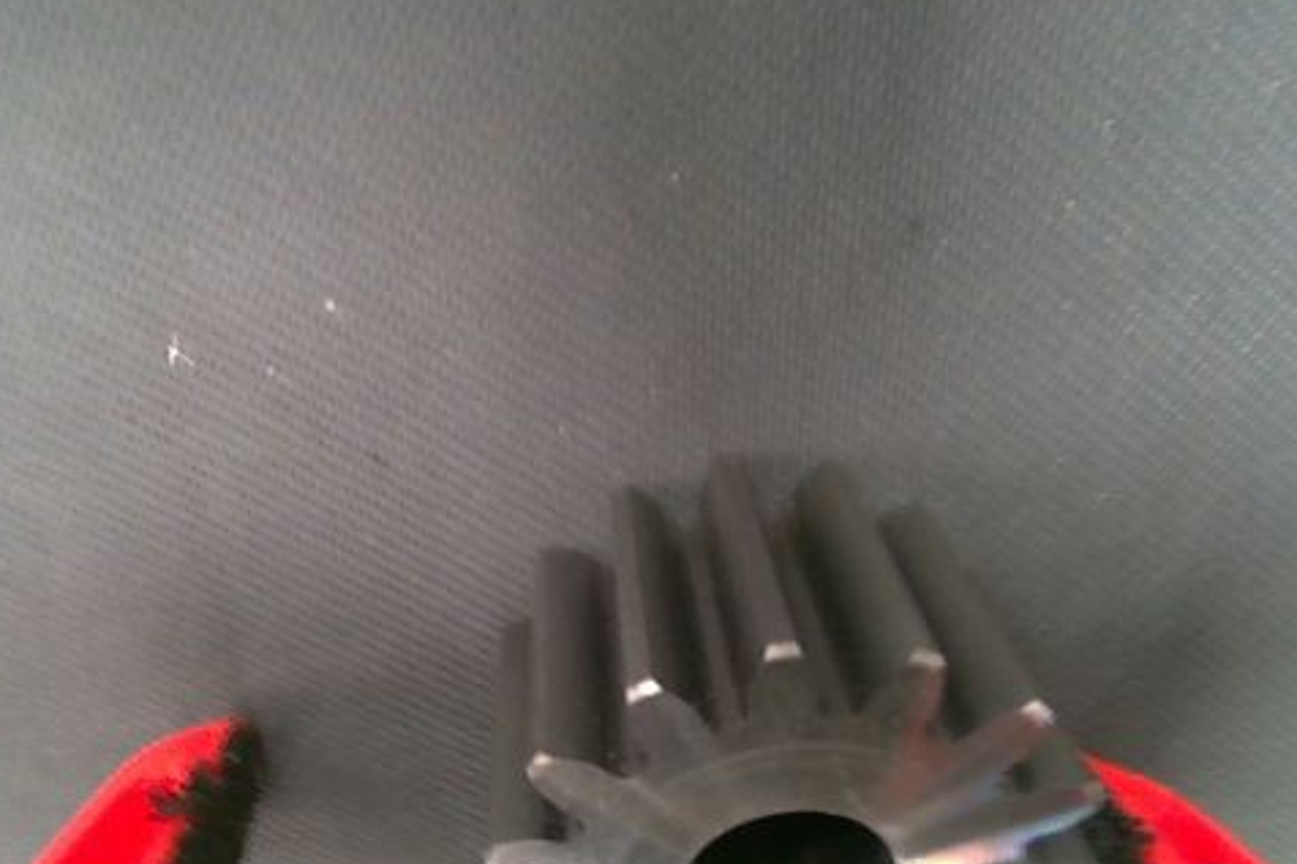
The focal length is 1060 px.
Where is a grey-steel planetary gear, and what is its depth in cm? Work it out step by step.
Pixel: (791, 794)
Endpoints: (499, 745), (1100, 788)
Apparent span = √((1100 - 499)² + (788 - 745)²) = 603 px
Actual span ≈ 4.1 cm
Distance from the camera = focal length · actual span / apparent span = 1060 · 4.1 / 603 = 7.2 cm
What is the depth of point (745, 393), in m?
0.079
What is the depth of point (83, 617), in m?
0.089
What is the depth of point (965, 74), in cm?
6.8
